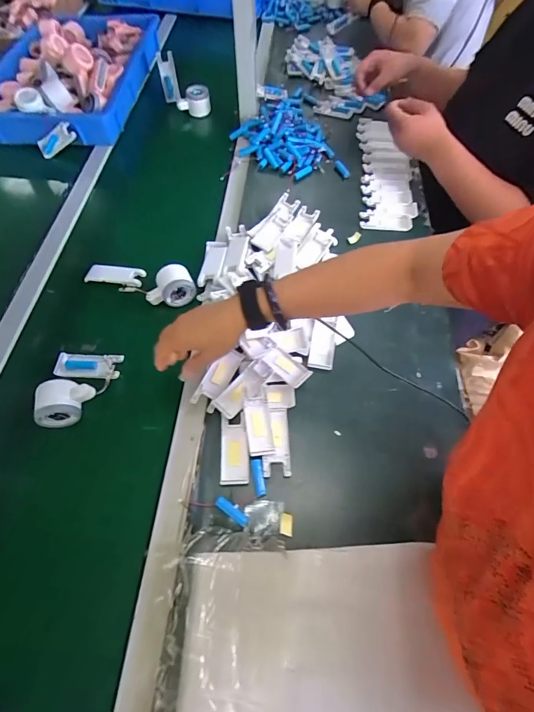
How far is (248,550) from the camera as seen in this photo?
1.513 feet

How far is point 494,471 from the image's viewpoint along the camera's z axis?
10.65 inches

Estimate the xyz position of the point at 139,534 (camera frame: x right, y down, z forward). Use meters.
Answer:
(-0.202, 0.284, 0.568)

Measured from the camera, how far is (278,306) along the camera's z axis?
0.415 metres

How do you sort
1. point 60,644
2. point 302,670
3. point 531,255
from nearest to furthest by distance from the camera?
1. point 531,255
2. point 302,670
3. point 60,644

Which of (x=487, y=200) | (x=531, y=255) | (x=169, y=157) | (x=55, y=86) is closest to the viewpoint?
(x=531, y=255)

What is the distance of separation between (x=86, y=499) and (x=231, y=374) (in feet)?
1.006

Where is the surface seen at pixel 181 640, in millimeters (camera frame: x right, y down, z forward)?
(-99, 331, 415)

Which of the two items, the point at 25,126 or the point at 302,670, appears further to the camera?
the point at 25,126

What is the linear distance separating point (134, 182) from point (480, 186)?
3.152ft

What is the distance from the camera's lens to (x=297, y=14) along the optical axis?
1224 mm

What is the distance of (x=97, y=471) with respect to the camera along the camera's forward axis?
59.4cm

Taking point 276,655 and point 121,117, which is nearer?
point 276,655

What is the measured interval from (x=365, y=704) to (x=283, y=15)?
5.735 ft

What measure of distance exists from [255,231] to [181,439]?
413mm

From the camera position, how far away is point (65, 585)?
1.648 ft

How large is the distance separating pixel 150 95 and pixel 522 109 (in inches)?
34.32

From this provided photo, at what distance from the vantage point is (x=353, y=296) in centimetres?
40.9

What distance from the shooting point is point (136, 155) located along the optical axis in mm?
1065

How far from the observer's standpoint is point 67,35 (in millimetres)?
1054

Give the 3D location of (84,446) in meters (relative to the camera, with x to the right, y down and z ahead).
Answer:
(-0.305, 0.151, 0.598)

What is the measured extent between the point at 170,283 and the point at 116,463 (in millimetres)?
320

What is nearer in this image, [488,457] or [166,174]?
[488,457]
